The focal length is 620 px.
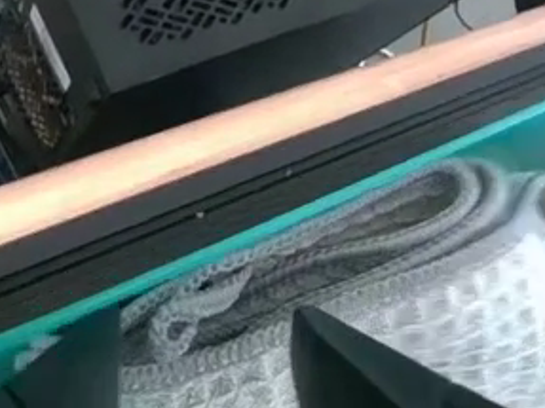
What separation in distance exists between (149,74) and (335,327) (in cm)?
43.4

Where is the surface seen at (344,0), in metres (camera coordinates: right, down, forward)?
(0.065, -0.193, 0.619)

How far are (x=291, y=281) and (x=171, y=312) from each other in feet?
0.101

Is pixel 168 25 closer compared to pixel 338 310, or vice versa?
pixel 338 310

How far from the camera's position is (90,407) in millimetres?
72

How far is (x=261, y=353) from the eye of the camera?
14.6 cm

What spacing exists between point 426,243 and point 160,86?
397mm

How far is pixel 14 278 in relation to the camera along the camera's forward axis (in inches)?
4.69

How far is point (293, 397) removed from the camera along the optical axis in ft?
0.487

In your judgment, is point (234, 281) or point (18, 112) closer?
point (234, 281)

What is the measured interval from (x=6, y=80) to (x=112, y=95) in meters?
0.248

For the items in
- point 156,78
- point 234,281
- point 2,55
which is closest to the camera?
point 234,281

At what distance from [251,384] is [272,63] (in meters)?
0.507

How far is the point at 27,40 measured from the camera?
0.571 metres

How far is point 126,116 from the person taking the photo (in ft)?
1.739

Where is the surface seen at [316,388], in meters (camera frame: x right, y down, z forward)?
(0.006, 0.028, 0.095)

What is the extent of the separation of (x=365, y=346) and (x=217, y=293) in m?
0.059

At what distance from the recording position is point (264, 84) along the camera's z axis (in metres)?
0.650

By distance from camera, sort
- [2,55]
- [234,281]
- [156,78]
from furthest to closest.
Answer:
[2,55], [156,78], [234,281]

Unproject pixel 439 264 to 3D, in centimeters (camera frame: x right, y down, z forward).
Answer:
(3.9, 1.5, 15.6)

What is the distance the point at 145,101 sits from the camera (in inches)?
20.65

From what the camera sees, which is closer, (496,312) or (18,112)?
(496,312)

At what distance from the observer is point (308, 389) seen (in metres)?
0.098
